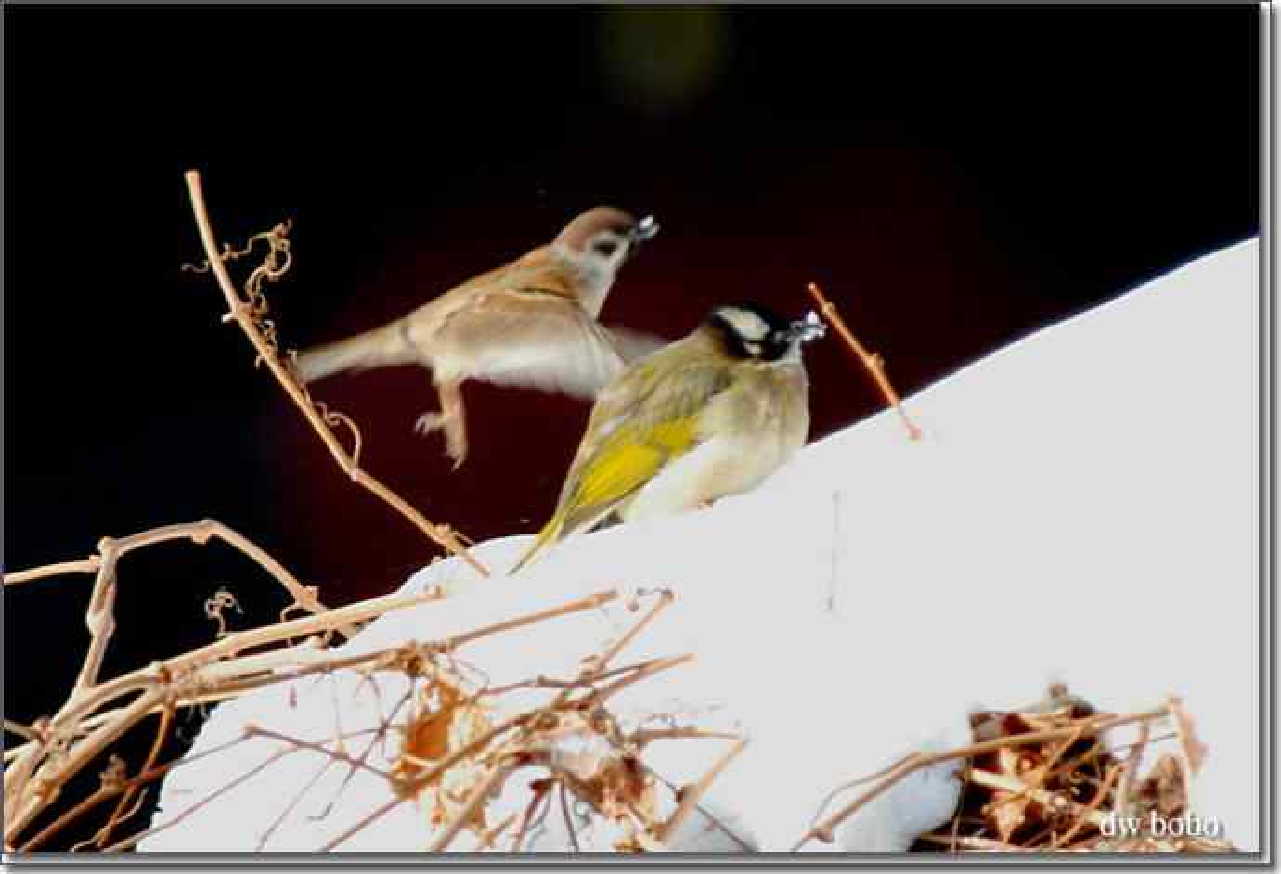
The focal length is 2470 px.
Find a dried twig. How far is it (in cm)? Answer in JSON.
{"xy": [290, 383], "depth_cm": 81.6}
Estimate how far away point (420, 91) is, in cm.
86.4
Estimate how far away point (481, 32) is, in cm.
85.3
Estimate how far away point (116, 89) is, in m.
0.863
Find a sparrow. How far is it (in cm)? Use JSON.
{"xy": [511, 325], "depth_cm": 86.7}
